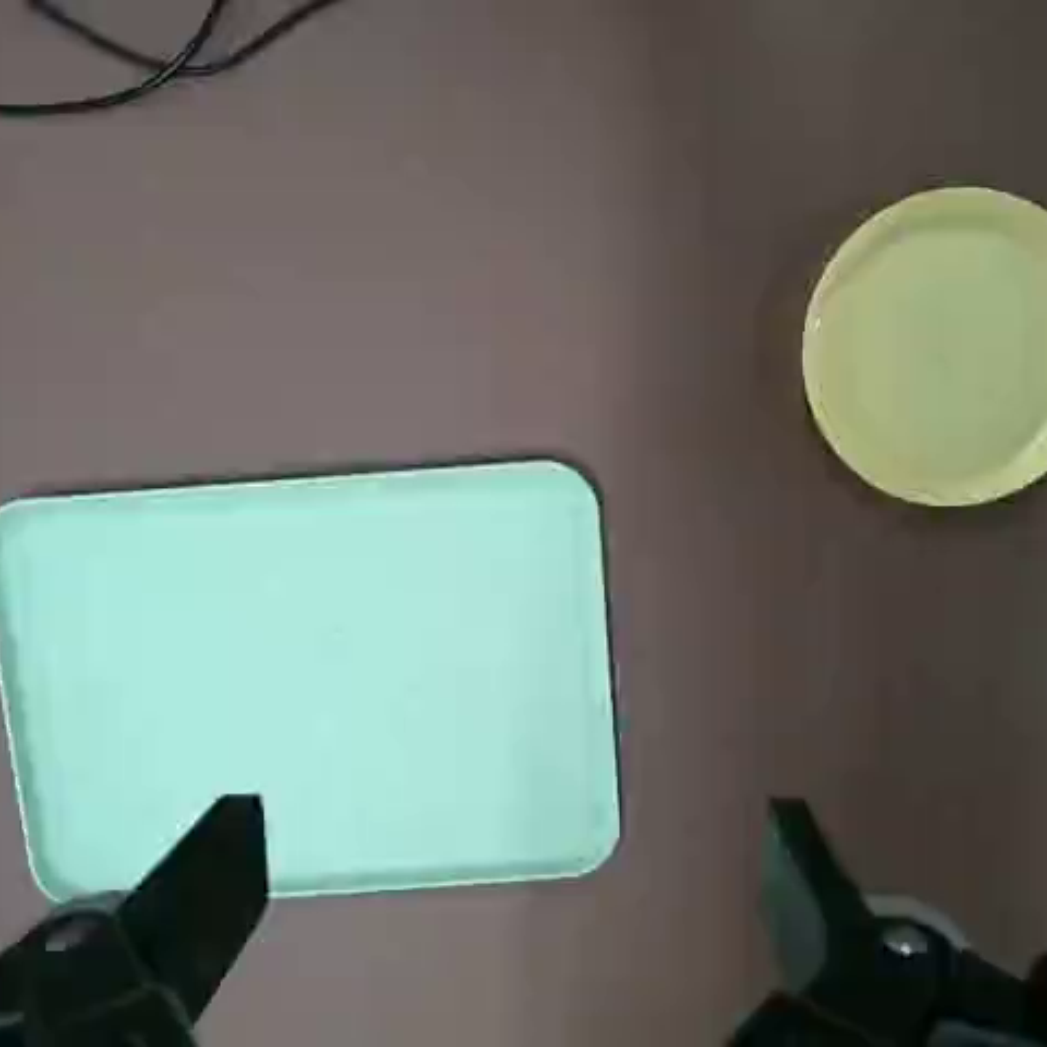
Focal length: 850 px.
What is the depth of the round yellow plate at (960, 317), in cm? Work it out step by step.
Real span ≈ 18.6 cm
Edges: (957, 188), (957, 504)
Apparent span = 504 − 188 = 316 px
Depth = focal length × real span / apparent span = 850 × 18.6 / 316 = 50.0 cm
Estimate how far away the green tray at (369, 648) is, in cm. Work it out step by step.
Real span ≈ 38.5 cm
Edges: (4, 708), (609, 664)
Apparent span = √((609 − 4)² + (708 − 664)²) = 607 px
Depth = focal length × real span / apparent span = 850 × 38.5 / 607 = 53.9 cm
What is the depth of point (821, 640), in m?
0.536
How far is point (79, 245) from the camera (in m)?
0.502
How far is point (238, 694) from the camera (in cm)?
53.5
